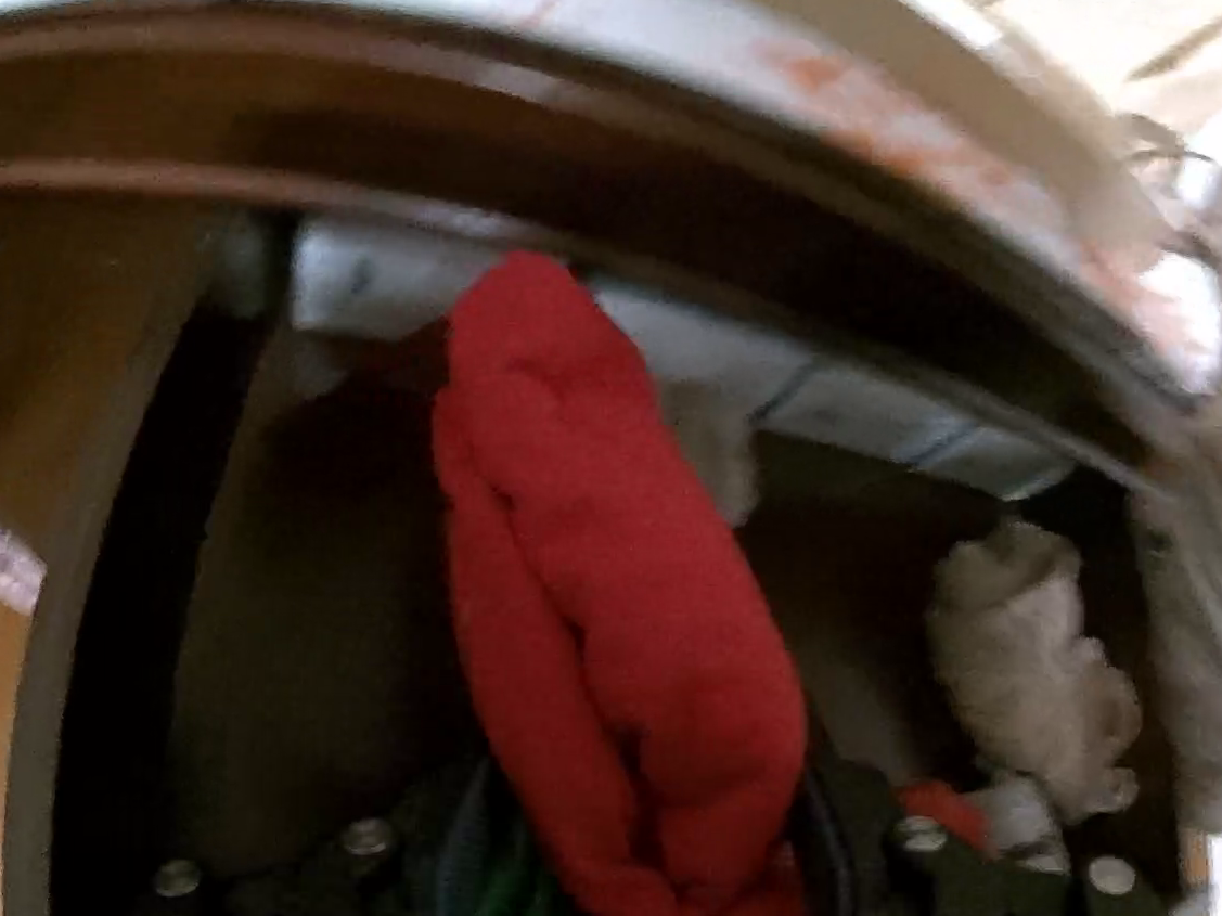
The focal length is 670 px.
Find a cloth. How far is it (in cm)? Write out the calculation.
Pixel: (637, 693)
Endpoints: (485, 728), (784, 649)
Size in the image = √((784 − 485)² + (728 − 649)²) = 309 px
True size ≈ 4.7 cm
Distance = focal length × true size / size in the image = 670 × 4.7 / 309 = 10.2 cm
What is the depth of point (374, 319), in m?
0.23
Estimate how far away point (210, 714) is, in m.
0.15
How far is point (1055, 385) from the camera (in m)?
0.20
